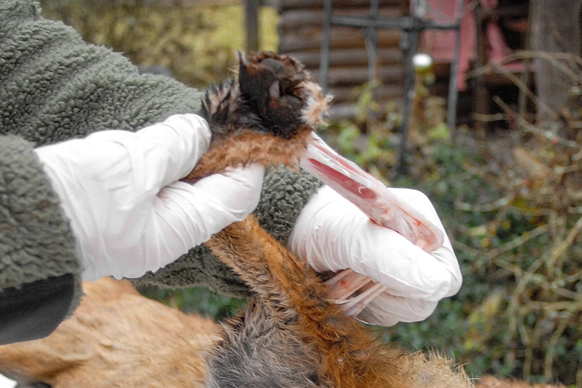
Query: what is distance of the white latex glove at (145,195) to the camera
(in inches) Round it. Leave out the unit.
Result: 24
Query: Tell me the distance between the camera and the surface at (10,331). (in inches) Round it. Leave out the unit.
Result: 24
Query: Depth of the surface at (155,258) from the viewer (inches)? Round it. Leave out the unit.
Result: 24
Query: i need the depth for the surface at (17,87)
(in inches) Round it. Leave out the unit.
Result: 29
Query: From this vantage point, how far off is the surface at (398,239) (inches)? Round it. Leave out the unit.
Result: 27
Query: For the log: distance between the surface at (17,87) and the white latex glove at (145,195) (inches)? Round it. Leave out the unit.
Result: 8
Query: Taking depth into account, what's the distance between the surface at (10,331) and the surface at (155,258) (inches)? Round it. Leave out the unit.
Result: 4
